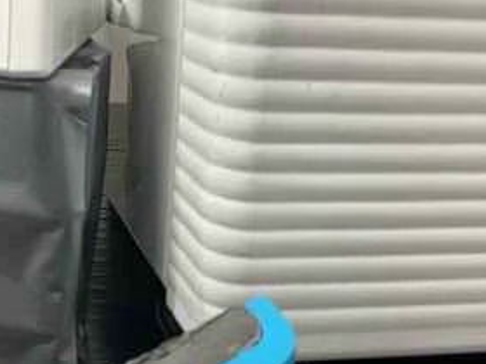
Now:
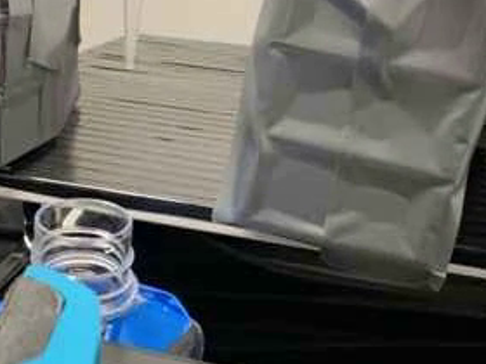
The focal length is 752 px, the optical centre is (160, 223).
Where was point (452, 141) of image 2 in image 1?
[44, 289]
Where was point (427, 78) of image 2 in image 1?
out of view
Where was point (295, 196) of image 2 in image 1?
out of view
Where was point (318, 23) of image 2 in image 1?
out of view
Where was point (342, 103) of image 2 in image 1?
out of view
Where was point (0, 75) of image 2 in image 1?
out of view
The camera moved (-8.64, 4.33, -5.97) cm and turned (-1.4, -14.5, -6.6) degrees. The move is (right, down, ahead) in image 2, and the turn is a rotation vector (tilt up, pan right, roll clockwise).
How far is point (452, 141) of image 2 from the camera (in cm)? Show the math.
Same point in image 1: (44, 289)
Lens distortion: small
Corrected for the turn = (44, 289) rotated by (1.4, 14.5, 6.6) degrees = (229, 267)
Parallax in x = 229 - 452 = -223 px
Pixels from centre = 229 - 160 = 69 px
Depth = (focal length * move right - pixels from centre * move ahead) / parallax = (752 * (-8.64) - 69 * (-5.97)) / (-223) = (-6497.28 - (-411.93)) / (-223) = -6085.35 / (-223) = 27.3 cm
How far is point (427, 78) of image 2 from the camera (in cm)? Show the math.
Same point in image 1: out of view, so can't triangulate
Depth by eye ~ 27.4 cm
